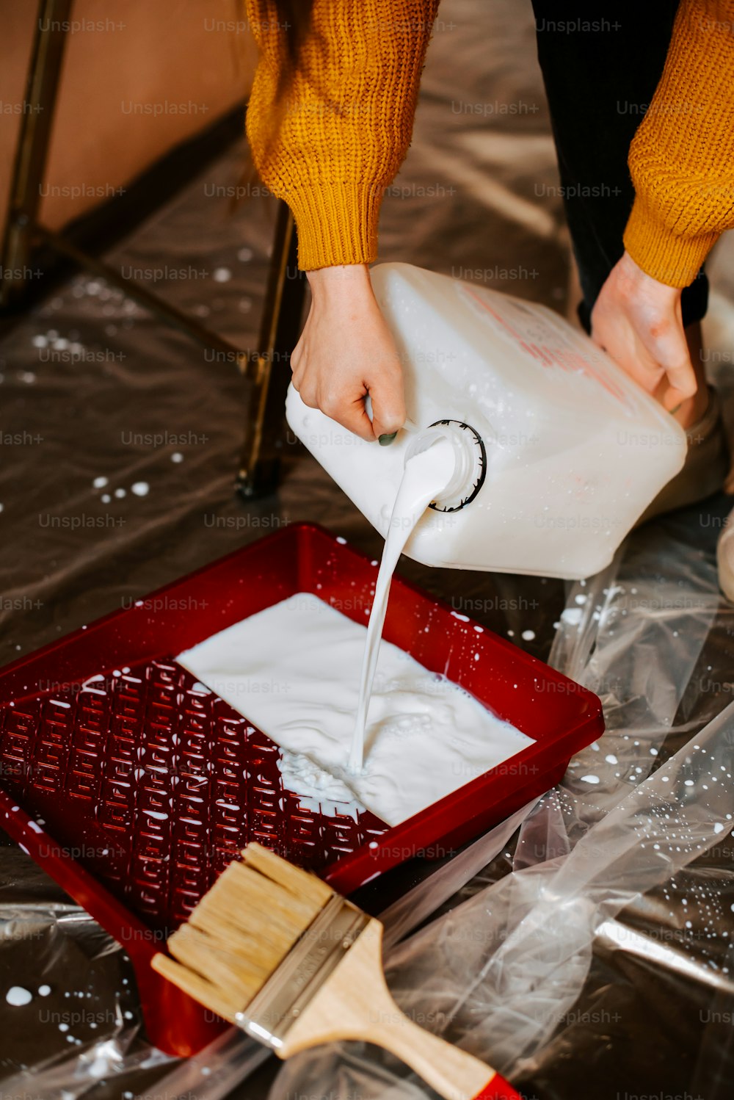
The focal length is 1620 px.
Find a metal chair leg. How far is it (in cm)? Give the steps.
Pixel: (273, 363)
Opposite edges: (258, 495), (283, 203)
Apparent size = √((283 - 258)² + (495 - 203)²) = 293 px
Actual size ≈ 23.4 cm
Depth = focal length × actual size / apparent size = 1620 × 23.4 / 293 = 129.4 cm
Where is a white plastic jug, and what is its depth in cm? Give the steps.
Pixel: (503, 431)
Opposite edges: (292, 388), (645, 507)
Apparent size = √((645 - 292)² + (507 - 388)²) = 373 px
Actual size ≈ 23.0 cm
Depth = focal length × actual size / apparent size = 1620 × 23.0 / 373 = 99.9 cm
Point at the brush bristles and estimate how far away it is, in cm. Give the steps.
Pixel: (242, 930)
Opposite edges: (187, 991), (299, 868)
Apparent size = √((299 - 187)² + (991 - 868)²) = 166 px
Actual size ≈ 8.6 cm
Depth = focal length × actual size / apparent size = 1620 × 8.6 / 166 = 83.9 cm
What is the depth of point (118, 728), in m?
1.02
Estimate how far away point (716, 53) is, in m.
0.98
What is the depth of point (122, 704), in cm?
104.1
